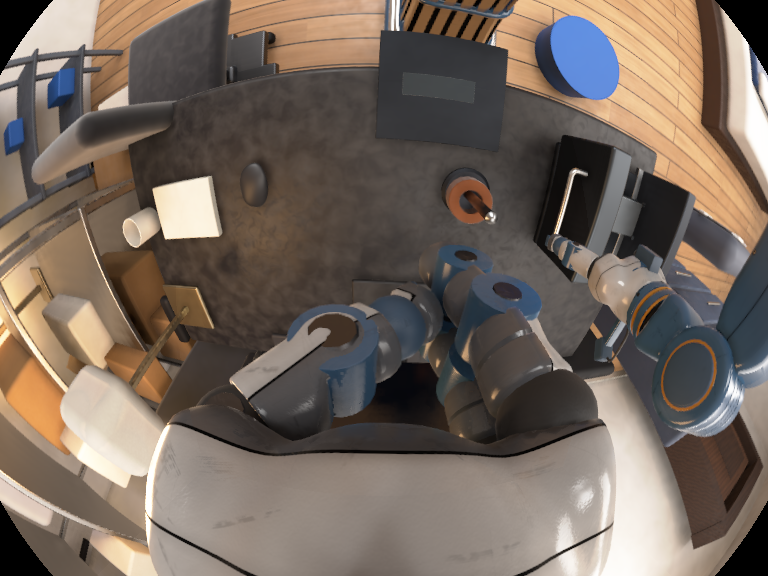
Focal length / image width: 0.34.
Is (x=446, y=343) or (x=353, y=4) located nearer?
(x=446, y=343)

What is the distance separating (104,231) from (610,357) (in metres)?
2.032

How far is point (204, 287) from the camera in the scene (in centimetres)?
70.6

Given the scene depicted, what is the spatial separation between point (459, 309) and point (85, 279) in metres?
1.322

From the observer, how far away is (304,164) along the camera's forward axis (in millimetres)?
511

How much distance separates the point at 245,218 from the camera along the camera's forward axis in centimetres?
58.1

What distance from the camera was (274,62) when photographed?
860 mm

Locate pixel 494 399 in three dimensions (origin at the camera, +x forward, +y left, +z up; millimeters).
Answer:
(54, -26, -26)

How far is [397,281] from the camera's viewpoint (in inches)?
26.18

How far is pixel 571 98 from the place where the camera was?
34.56 inches

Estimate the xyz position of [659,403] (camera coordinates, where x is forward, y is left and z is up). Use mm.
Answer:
(93, -181, -76)

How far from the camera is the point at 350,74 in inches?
15.76

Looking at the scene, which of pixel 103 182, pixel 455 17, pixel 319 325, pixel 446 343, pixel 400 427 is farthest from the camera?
pixel 103 182

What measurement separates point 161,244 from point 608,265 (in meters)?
1.015

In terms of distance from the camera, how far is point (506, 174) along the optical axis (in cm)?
50.8

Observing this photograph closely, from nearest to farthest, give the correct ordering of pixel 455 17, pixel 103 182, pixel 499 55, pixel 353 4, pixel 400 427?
pixel 400 427, pixel 499 55, pixel 455 17, pixel 353 4, pixel 103 182

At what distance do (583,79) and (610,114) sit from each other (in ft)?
1.376

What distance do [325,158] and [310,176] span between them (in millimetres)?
53

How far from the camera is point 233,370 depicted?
92.3 cm

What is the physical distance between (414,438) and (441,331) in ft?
0.228

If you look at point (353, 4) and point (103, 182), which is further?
point (103, 182)

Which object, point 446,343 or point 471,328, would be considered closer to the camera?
point 471,328

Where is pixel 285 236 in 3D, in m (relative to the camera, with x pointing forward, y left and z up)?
(0.610, 0.242, 0.126)
